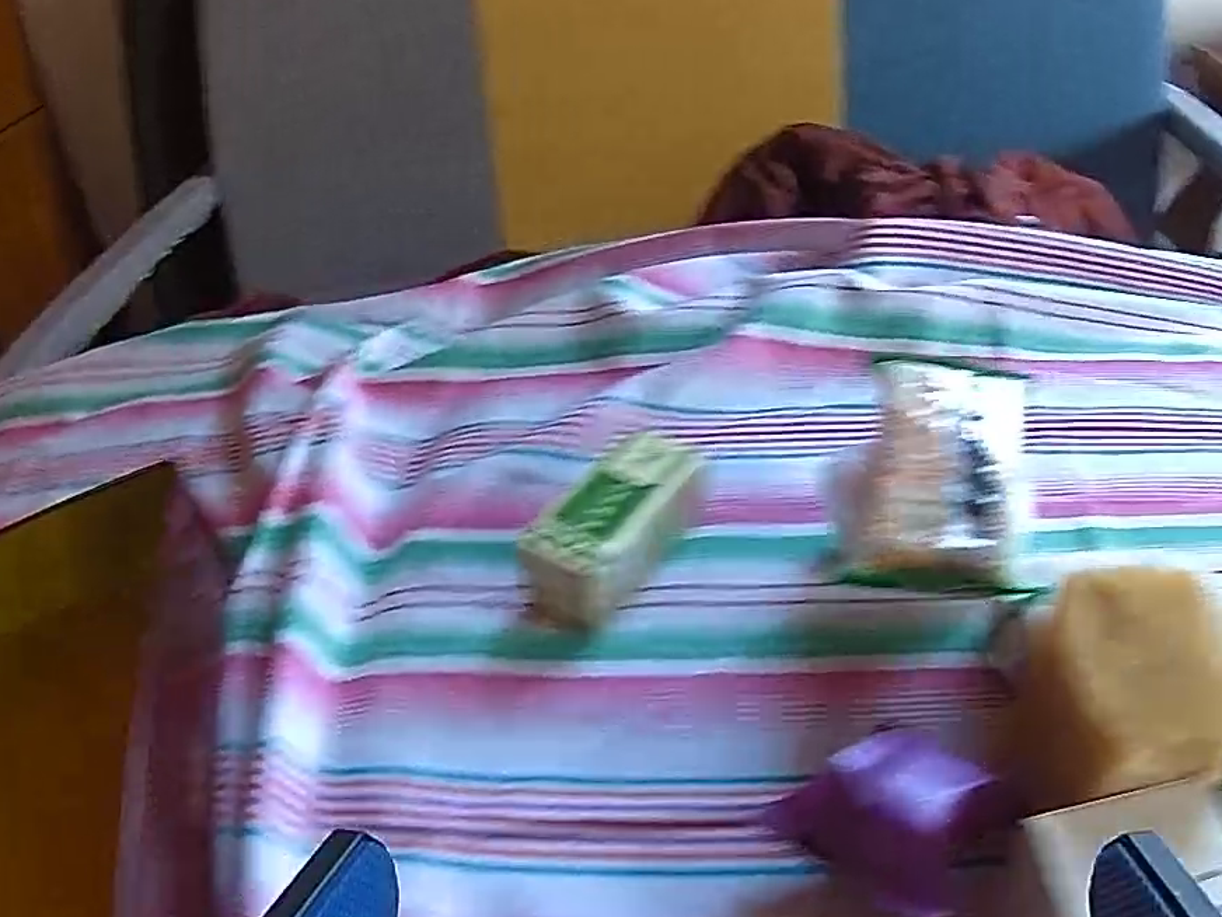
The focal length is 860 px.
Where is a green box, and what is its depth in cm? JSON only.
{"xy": [607, 529], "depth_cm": 28.7}
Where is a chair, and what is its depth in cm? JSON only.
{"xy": [663, 10], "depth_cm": 74.5}
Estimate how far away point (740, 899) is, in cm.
22.6
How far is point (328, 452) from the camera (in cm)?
34.9
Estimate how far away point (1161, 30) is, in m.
0.727
